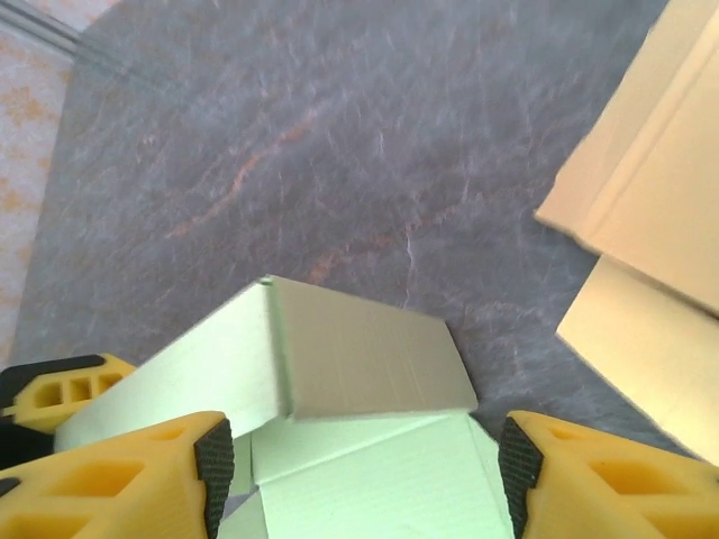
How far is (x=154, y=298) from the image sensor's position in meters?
0.36

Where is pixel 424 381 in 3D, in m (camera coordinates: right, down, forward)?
(0.022, 0.042, 0.159)

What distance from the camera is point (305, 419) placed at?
11.0 cm

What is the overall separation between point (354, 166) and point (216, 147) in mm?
151

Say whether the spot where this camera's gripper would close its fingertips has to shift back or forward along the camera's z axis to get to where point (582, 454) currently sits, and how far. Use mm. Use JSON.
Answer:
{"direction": "back", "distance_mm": 23}

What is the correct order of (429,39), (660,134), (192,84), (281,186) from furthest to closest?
(192,84) > (281,186) > (429,39) > (660,134)

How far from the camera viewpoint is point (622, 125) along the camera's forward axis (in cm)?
14.6

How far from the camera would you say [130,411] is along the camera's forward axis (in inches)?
6.22

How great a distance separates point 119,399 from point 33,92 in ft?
2.30

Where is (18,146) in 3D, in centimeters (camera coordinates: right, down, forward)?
(-50.6, -17.5, 63.7)

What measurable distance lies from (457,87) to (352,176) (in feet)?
0.24

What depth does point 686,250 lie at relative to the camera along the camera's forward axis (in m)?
0.12

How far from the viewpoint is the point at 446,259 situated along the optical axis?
204mm

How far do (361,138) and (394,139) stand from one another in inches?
0.96

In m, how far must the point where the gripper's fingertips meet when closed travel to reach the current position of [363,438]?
0.12

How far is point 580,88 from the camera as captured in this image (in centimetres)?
17.9

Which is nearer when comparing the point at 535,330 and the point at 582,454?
the point at 582,454

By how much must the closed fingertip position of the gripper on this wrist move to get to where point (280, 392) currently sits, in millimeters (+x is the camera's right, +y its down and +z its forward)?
(-21, -3, 17)

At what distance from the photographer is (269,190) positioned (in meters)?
0.29

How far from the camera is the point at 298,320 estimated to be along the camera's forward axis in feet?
0.41

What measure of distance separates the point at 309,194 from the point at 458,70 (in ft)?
0.36

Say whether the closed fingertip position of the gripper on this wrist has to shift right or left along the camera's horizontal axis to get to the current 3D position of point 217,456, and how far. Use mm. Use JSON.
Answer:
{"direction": "left", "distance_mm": 29}

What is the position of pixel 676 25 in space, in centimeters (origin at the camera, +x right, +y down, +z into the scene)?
(10.3, -7.9, 14.4)

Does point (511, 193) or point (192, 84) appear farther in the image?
point (192, 84)

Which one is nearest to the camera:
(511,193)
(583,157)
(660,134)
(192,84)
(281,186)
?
(660,134)

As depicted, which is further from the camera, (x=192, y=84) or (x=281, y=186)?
(x=192, y=84)

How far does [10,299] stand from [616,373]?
77.3cm
